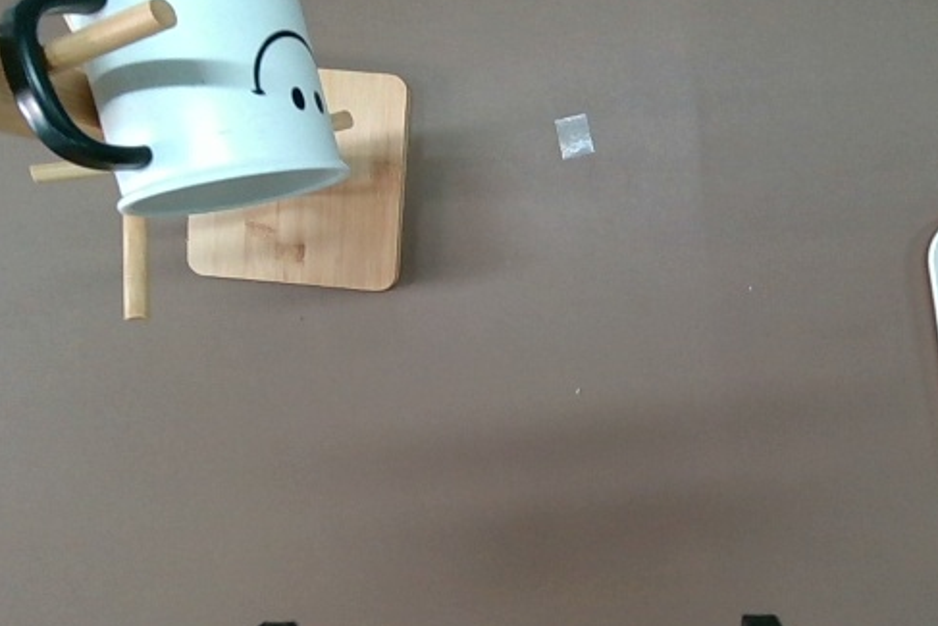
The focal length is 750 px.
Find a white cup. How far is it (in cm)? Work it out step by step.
Position in the image: (212, 104)
Edges: (34, 127), (309, 47)
Span in pixels = √((309 − 34)² + (127 − 47)²) = 286 px
Actual span ≈ 10.6 cm
Depth = focal length × actual span ÷ span in pixels = 750 × 10.6 ÷ 286 = 27.8 cm
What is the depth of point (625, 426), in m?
0.580
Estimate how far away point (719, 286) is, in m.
0.566
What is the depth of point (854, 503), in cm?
58.3
